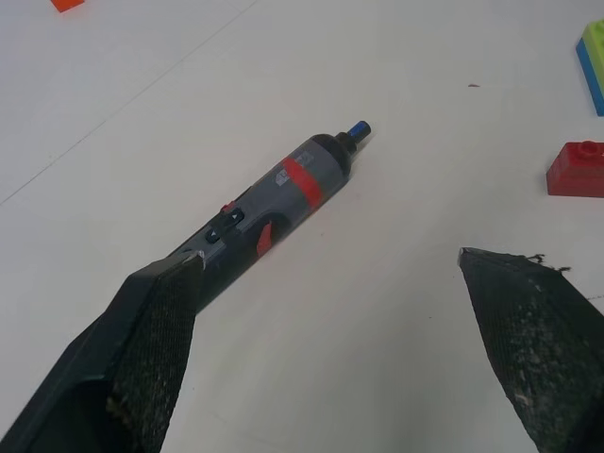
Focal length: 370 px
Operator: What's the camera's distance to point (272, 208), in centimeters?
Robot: Around 21.2 centimeters.
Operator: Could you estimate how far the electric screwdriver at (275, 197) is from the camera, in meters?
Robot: That's 0.213 meters.
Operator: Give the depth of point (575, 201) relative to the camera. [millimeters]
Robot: Approximately 207 millimeters.
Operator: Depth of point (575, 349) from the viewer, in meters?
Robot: Maybe 0.061 meters.
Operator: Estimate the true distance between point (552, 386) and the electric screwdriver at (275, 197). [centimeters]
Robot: About 16.5 centimeters.
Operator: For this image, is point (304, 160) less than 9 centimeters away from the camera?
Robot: No.
